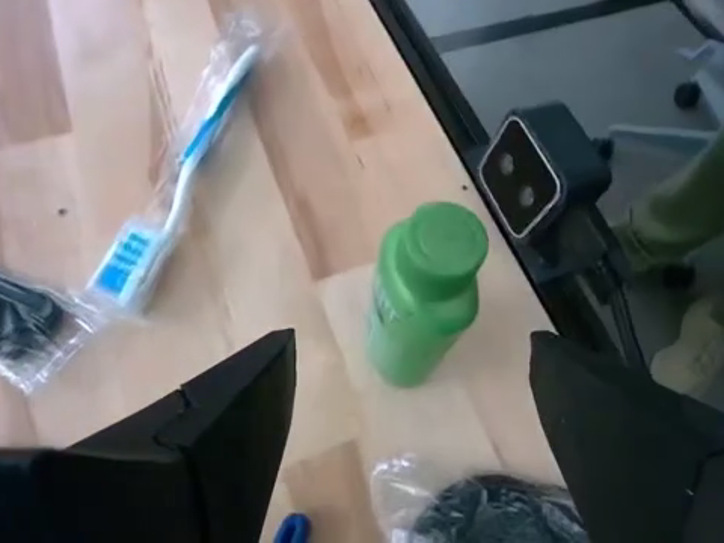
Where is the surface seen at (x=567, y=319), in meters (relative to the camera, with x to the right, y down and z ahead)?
(0.093, 0.022, 0.220)

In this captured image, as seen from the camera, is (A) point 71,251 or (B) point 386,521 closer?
(B) point 386,521

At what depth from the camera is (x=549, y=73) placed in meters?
1.387

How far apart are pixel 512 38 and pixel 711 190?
81.3 centimetres

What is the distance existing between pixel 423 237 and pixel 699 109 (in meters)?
1.626

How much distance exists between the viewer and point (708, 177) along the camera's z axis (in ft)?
2.824

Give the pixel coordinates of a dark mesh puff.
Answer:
[490, 510]

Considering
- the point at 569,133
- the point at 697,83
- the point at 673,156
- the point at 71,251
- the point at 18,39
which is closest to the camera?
the point at 569,133

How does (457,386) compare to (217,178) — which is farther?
(217,178)

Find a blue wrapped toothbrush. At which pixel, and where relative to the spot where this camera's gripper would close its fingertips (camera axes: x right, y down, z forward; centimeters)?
(172, 166), offset (-10.8, -7.3, 14.0)

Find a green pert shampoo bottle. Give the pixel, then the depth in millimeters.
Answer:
(424,294), 131 millimeters

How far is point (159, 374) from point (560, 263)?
0.585 ft

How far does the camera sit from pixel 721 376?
108.4 cm

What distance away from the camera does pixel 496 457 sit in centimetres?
19.4

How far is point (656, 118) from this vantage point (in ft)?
4.404

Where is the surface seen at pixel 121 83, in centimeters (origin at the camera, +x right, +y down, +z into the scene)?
(-13.3, -10.4, 27.2)

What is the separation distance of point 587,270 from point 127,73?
0.861ft

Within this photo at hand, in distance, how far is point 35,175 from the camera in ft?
0.794

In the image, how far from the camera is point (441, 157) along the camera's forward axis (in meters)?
0.262

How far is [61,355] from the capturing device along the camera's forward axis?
0.659 feet
